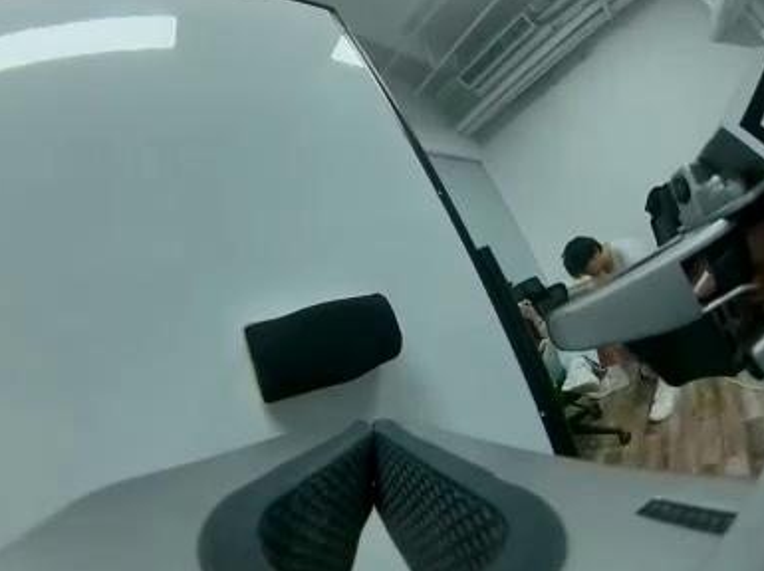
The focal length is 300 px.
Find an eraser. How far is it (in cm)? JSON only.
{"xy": [322, 345], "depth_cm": 18.8}
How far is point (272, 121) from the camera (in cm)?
28.8
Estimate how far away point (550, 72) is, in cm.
266.0
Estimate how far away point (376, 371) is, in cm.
23.7
